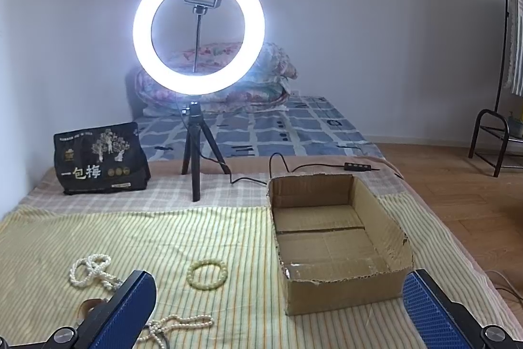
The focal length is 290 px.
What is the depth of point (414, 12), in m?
1.532
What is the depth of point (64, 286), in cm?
33.8
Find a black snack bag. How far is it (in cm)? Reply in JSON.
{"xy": [103, 158], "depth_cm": 58.3}
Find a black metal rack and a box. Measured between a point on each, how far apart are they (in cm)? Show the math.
Black metal rack: at (477, 128), depth ≈ 169.8 cm
Box: at (342, 251), depth ≈ 44.1 cm
Offset across the image ≈ 138.8 cm
Depth offset = 169.8 − 44.1 = 125.7 cm
Straight-line distance = √(offset across the image² + depth offset²) = √(138.8² + 125.7²) = 187.3 cm
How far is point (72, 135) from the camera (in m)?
0.557
